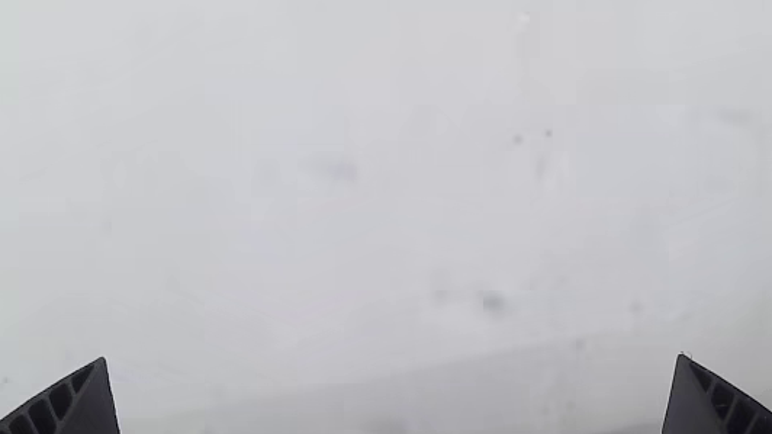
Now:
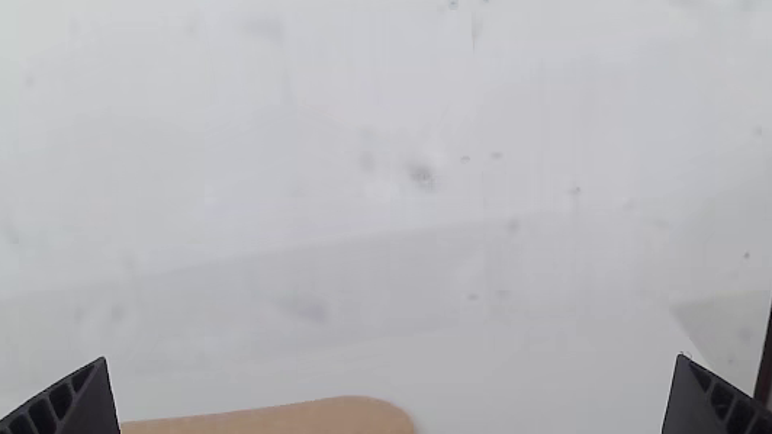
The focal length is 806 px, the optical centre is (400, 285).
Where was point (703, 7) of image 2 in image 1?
[750, 121]
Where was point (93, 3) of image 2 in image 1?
[165, 149]
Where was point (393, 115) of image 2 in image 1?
[464, 250]
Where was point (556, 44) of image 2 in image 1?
[614, 172]
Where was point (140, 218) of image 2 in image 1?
[224, 351]
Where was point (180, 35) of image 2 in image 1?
[254, 180]
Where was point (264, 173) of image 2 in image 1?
[343, 308]
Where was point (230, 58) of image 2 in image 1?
[304, 202]
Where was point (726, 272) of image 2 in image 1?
out of view
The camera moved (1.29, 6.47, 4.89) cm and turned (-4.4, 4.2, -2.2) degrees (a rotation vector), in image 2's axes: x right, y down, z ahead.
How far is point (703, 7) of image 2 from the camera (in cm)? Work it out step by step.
Same point in image 1: (750, 121)
Lens distortion: too large to triangulate
Depth: about 70.9 cm
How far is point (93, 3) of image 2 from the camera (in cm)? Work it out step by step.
Same point in image 1: (165, 149)
Lens distortion: too large to triangulate
Depth: about 63.3 cm
